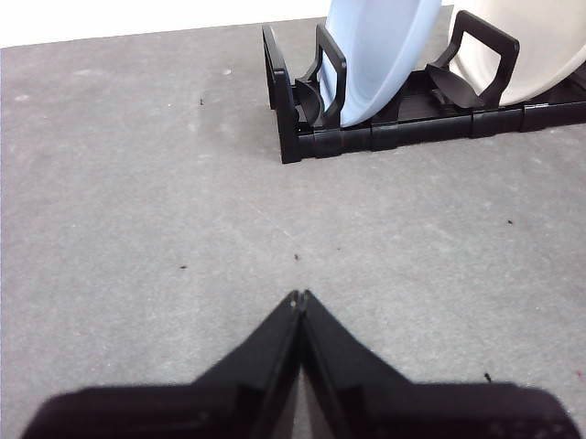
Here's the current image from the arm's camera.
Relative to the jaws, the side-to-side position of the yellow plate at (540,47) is 0.205 meters to the right.
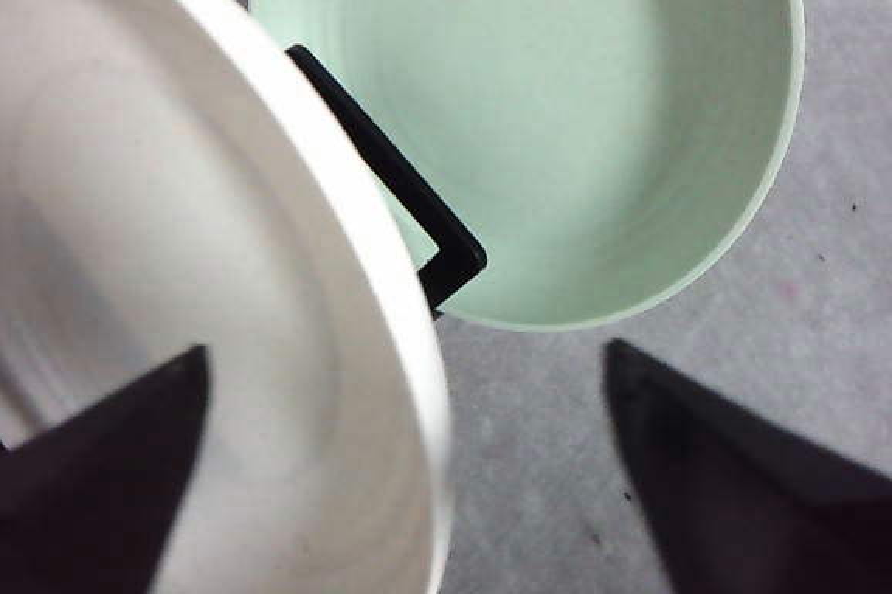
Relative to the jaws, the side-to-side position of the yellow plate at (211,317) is 0.044 meters to the left.
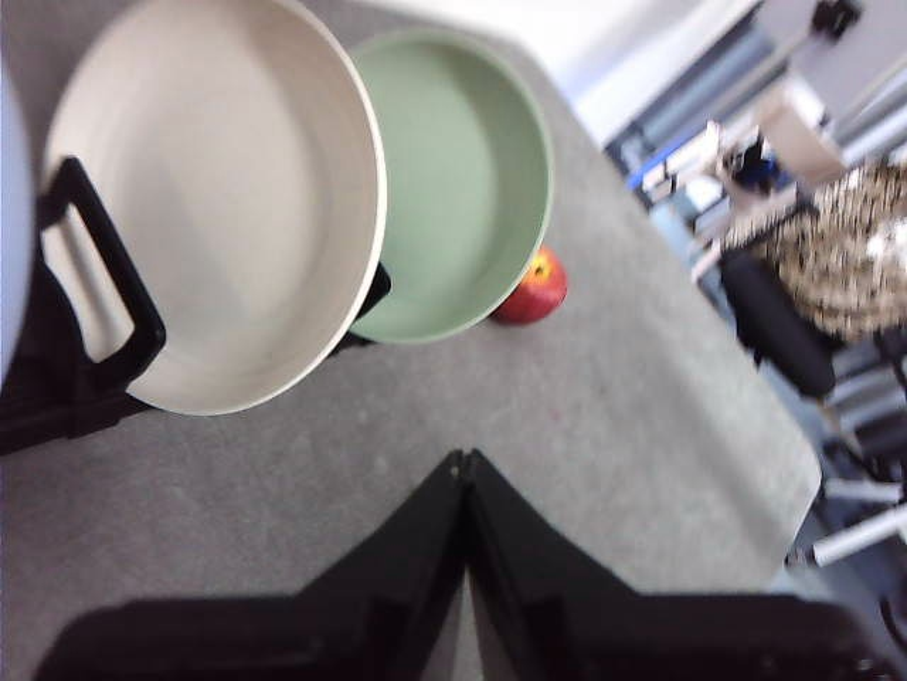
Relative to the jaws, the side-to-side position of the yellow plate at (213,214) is 0.130 meters to the left.
